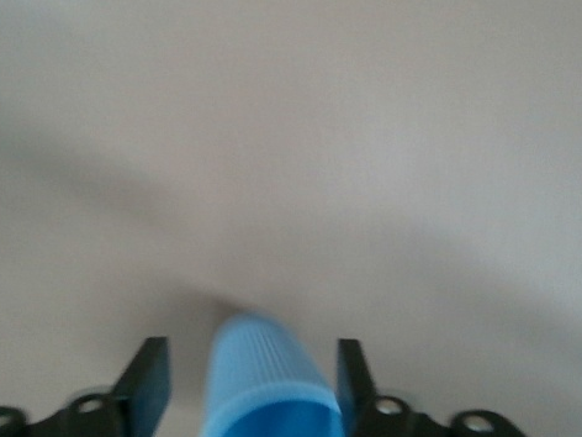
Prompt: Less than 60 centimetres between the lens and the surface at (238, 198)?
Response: yes

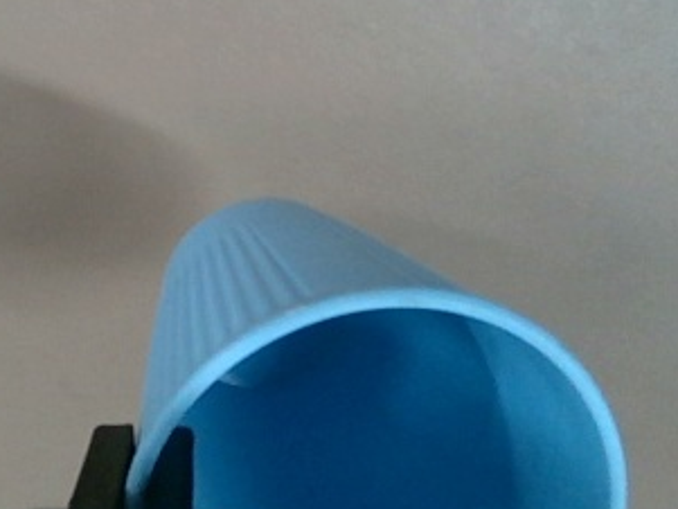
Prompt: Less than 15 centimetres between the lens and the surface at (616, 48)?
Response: no

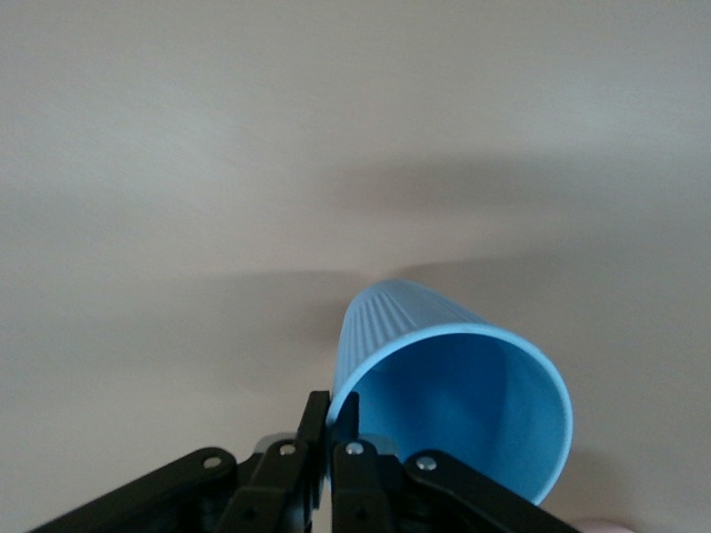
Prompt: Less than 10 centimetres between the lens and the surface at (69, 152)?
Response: no

